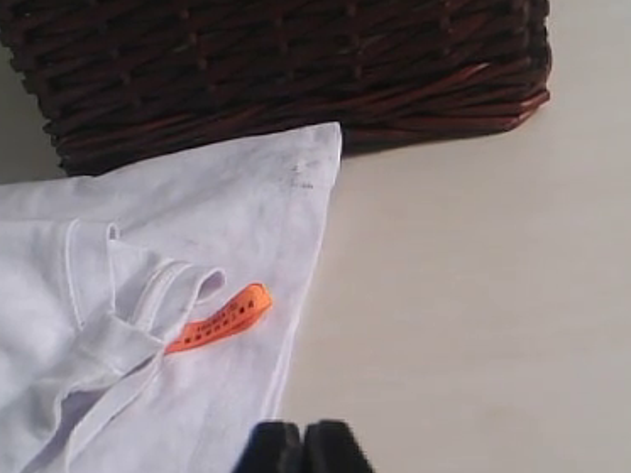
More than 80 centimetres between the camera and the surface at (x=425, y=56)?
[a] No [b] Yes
a
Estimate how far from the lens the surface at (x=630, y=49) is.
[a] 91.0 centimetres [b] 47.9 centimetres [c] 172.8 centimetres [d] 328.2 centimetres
b
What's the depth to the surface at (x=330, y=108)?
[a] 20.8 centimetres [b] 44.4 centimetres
b
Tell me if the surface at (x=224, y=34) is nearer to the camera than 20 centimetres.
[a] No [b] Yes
a
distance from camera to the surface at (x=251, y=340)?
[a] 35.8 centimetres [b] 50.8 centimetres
a
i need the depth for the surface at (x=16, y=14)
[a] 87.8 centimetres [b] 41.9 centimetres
b
